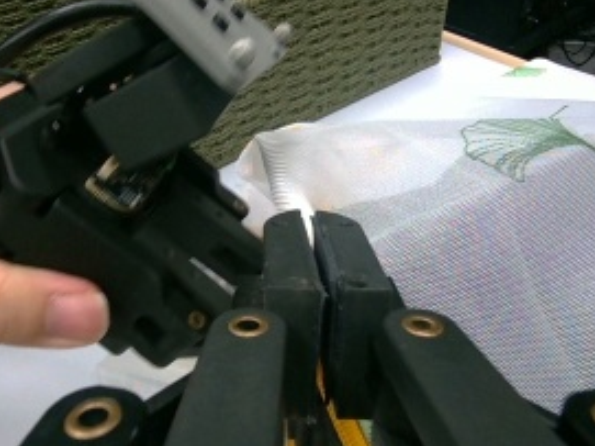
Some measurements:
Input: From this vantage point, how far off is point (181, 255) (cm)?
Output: 14
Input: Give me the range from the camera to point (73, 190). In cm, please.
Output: 12
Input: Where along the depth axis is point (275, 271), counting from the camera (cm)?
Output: 8
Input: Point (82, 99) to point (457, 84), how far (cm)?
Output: 37
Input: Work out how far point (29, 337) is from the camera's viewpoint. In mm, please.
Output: 120
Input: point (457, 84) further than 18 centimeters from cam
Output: Yes
